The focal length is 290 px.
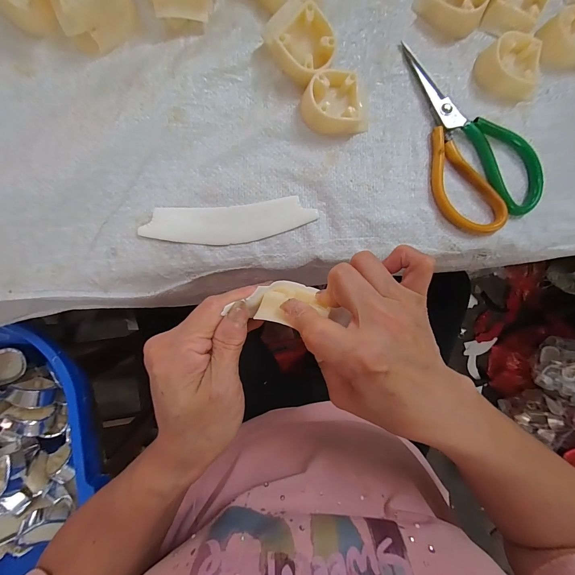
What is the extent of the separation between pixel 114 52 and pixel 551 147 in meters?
0.425

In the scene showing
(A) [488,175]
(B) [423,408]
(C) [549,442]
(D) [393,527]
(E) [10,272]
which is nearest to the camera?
(B) [423,408]

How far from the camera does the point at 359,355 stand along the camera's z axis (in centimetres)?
15.3

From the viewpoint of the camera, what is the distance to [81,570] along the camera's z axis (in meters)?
0.182

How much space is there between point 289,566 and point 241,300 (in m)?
0.158

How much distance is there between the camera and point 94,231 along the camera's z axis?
0.254 m

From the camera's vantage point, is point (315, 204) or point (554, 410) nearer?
point (315, 204)

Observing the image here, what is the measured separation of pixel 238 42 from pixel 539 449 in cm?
41.2

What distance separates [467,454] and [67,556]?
0.266 metres

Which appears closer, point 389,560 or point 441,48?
point 389,560

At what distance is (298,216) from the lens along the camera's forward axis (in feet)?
0.876

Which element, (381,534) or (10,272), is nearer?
(381,534)

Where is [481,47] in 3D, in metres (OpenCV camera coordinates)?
(0.191, -0.236, 0.284)

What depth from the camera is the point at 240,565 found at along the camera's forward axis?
0.168 metres

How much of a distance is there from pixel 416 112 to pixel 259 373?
333 mm

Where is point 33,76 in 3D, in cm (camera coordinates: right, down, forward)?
(-23.1, -19.2, 26.3)

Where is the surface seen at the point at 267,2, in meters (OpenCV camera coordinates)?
(-0.018, -0.261, 0.265)

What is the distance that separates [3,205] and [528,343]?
1.281m

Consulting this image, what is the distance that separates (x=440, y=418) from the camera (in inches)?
6.81

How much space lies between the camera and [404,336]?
0.544ft

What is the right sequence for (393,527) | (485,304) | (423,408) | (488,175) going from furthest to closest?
(485,304)
(488,175)
(393,527)
(423,408)

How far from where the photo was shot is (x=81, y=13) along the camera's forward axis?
23.8 cm

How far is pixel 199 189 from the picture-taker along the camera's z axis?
264 millimetres
